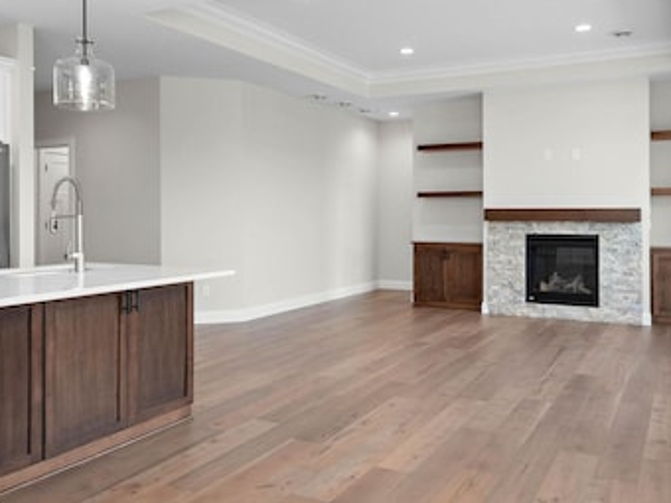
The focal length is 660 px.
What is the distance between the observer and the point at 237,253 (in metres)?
7.22

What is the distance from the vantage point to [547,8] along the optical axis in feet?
17.1

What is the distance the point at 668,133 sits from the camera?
22.3 feet

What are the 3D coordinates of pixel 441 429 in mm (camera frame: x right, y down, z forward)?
(591, 977, 3727)

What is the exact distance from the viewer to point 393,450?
3423mm

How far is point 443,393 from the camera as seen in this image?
174 inches

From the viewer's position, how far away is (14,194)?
518 cm

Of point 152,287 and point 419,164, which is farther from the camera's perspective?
point 419,164

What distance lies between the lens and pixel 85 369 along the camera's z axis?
339cm

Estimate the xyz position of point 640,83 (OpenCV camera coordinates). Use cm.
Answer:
(320, -176, 667)

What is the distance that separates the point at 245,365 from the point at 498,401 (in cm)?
202

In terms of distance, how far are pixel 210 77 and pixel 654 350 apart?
504 centimetres

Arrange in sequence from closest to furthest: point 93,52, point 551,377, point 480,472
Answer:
1. point 480,472
2. point 551,377
3. point 93,52

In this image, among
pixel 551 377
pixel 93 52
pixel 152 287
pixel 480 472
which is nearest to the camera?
pixel 480 472

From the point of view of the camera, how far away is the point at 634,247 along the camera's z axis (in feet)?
22.6

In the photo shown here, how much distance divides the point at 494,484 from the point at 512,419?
3.04 feet

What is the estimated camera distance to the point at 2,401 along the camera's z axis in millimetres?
3002

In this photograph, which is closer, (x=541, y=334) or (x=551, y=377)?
(x=551, y=377)

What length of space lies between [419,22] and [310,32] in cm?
105

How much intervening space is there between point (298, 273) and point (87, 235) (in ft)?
8.09

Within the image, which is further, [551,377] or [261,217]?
[261,217]

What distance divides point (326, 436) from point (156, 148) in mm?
4325

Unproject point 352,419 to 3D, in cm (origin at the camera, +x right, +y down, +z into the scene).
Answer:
(10, 97, 393)
